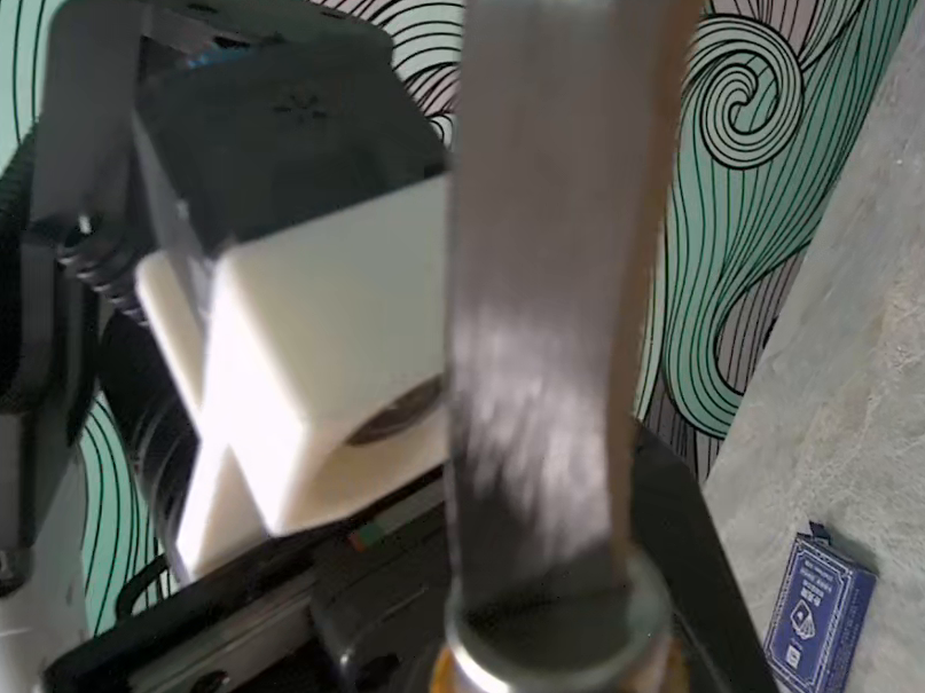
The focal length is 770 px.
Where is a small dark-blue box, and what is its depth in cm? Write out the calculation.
Pixel: (828, 584)
Endpoints: (776, 606), (860, 631)
Apparent size = √((860 − 776)² + (631 − 606)²) = 88 px
Real size ≈ 5.7 cm
Distance from the camera = focal length × real size ÷ apparent size = 770 × 5.7 ÷ 88 = 49.9 cm
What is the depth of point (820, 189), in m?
0.726
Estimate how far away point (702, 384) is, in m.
0.735
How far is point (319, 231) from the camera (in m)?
0.075
